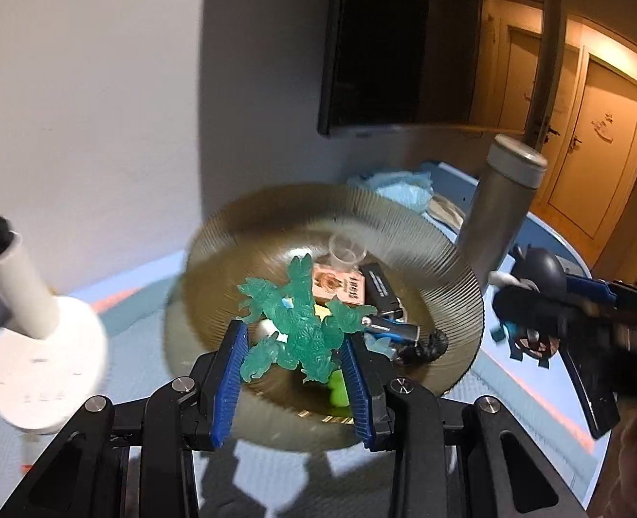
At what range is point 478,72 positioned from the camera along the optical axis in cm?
41.2

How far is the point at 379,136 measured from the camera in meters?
0.500

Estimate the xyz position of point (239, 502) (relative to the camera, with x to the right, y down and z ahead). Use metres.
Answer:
(-0.050, 0.172, 0.153)

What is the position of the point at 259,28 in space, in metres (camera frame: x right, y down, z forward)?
(-0.059, -0.256, 0.257)

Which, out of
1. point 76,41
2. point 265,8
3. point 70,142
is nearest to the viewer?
point 76,41

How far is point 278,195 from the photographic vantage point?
328 mm

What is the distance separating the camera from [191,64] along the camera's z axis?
0.237 meters

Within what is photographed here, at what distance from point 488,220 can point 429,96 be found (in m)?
0.189

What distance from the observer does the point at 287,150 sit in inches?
15.23

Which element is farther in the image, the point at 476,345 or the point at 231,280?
the point at 231,280

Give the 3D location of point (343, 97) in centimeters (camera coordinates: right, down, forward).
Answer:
(2.7, -15.8, 26.2)

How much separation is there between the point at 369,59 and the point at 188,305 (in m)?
0.284

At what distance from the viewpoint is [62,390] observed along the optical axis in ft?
0.539

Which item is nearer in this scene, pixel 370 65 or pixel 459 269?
pixel 370 65

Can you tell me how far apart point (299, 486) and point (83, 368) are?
20.2cm

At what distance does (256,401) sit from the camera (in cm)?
22.0

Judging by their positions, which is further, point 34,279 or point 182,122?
point 182,122

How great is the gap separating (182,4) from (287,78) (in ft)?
0.532

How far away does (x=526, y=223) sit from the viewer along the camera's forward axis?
425 millimetres

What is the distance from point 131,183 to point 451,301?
0.363 m

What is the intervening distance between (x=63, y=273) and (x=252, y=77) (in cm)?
31.7

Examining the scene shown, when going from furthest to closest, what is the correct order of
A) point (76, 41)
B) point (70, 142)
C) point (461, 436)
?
point (70, 142)
point (76, 41)
point (461, 436)

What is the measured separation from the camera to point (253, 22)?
24.8cm
